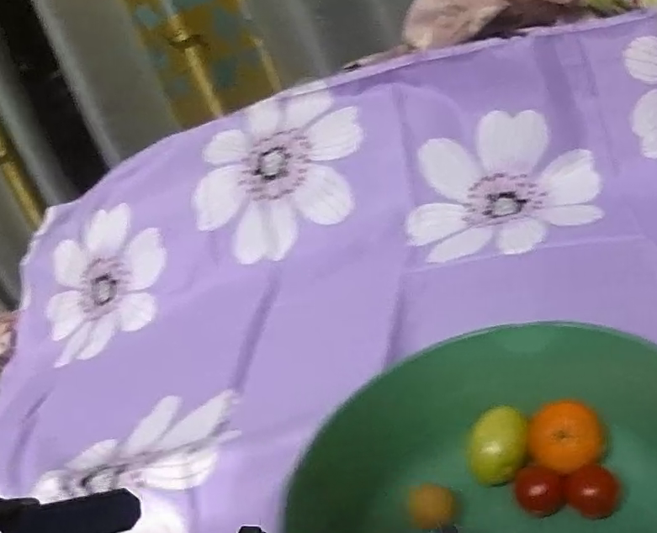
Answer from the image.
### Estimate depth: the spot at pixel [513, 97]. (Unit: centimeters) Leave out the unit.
59

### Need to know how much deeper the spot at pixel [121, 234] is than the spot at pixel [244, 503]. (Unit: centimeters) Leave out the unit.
43

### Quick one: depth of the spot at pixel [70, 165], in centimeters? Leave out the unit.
117

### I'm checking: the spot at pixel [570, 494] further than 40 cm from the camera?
no

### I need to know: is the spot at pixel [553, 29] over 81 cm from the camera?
no

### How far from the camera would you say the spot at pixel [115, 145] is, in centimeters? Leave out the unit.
110

